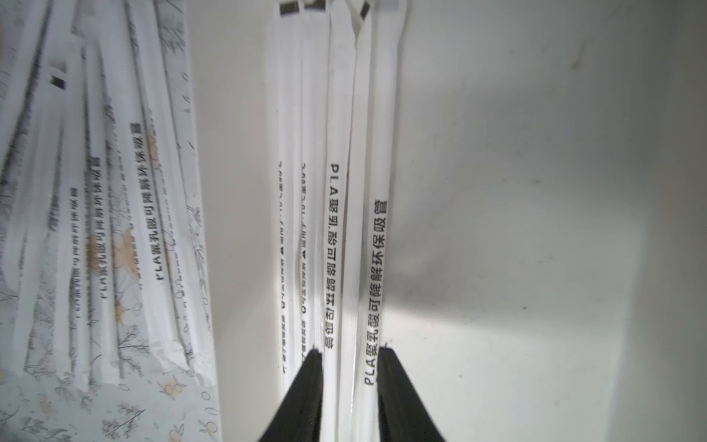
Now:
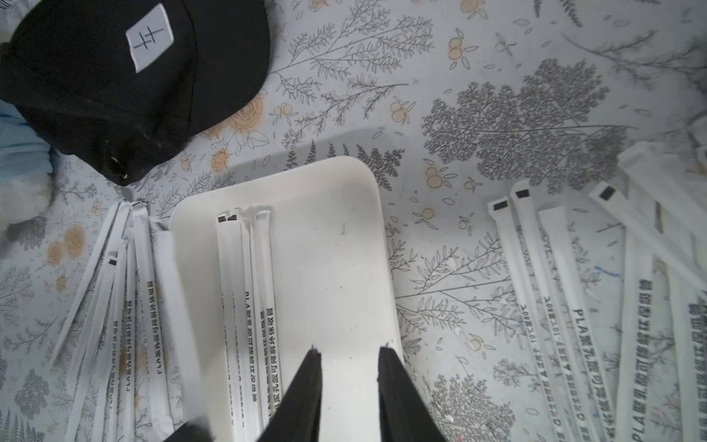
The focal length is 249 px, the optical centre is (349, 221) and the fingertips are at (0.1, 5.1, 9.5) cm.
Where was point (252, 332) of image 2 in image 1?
[338, 238]
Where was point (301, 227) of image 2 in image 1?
[475, 39]
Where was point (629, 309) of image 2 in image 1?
out of view
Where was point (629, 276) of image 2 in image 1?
out of view
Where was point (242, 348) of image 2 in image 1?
[314, 263]
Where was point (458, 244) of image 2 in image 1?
out of view
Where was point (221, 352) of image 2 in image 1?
[272, 264]
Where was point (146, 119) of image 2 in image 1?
out of view
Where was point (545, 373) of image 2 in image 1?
out of view
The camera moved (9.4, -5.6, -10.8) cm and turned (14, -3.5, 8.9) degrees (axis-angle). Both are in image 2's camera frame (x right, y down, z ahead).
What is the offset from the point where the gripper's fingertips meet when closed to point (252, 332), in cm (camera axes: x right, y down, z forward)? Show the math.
Match in image 1: (338, 238)
Lens distortion: small
With the camera's turn undone = (338, 238) rotated by (-14, 3.5, -8.9) degrees = (361, 302)
Parallax in x = 361 - 252 = 109 px
Pixels from centre = 361 - 349 = 12 px
Depth = (focal length * move right - pixels from centre * move ahead) / parallax = (249 * 9.4 - 12 * (-10.8)) / 109 = (2340.6 - (-129.6)) / 109 = 2470.2 / 109 = 22.7 cm
Right of the camera: about -8.9 cm
Down from the camera: about 9.5 cm
Offset = (right, down, depth) - fingertips = (-8.9, 9.5, 22.7) - (0.1, 5.1, 9.5) = (-9.0, 4.4, 13.2) cm
Between the fingers? no
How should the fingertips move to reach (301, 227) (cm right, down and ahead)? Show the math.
Match in image 1: (475, 39)
Lens distortion: small
With the camera's turn undone = (475, 39) rotated by (-14, 3.5, -8.9) degrees = (453, 100)
Parallax in x = 453 - 301 = 152 px
Pixels from centre = 453 - 349 = 104 px
Depth = (focal length * move right - pixels from centre * move ahead) / parallax = (249 * 9.4 - 104 * (-10.8)) / 152 = (2340.6 - (-1123.2)) / 152 = 3463.8 / 152 = 22.8 cm
Right of the camera = (x - centre x) * depth / focal length = (301 - 349) * 22.8 / 249 = -4.4 cm
Down from the camera = (y - centre y) * depth / focal length = (227 - 221) * 22.8 / 249 = 0.5 cm
Offset = (right, down, depth) - fingertips = (-4.4, 0.5, 22.8) - (0.1, 5.1, 9.5) = (-4.5, -4.6, 13.3) cm
Between the fingers? no
